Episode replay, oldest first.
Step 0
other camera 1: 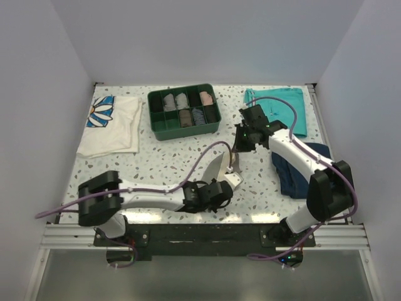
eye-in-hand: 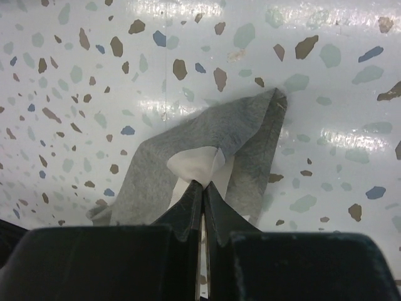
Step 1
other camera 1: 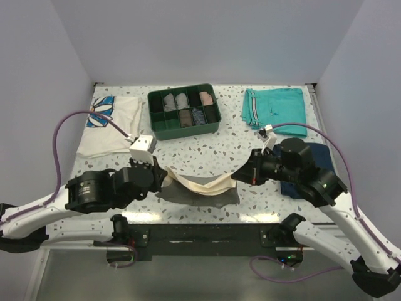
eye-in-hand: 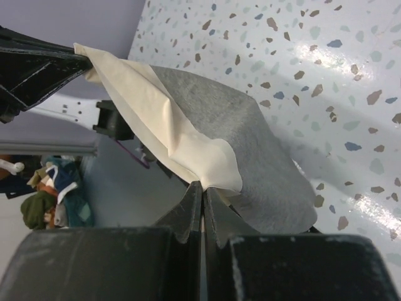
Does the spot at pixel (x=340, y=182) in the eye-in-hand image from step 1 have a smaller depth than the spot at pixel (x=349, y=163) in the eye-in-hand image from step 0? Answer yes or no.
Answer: No.
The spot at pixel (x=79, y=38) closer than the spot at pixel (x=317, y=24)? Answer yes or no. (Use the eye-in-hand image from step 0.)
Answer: No.
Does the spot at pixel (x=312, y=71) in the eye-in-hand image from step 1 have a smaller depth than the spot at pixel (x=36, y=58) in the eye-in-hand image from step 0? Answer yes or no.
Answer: No.
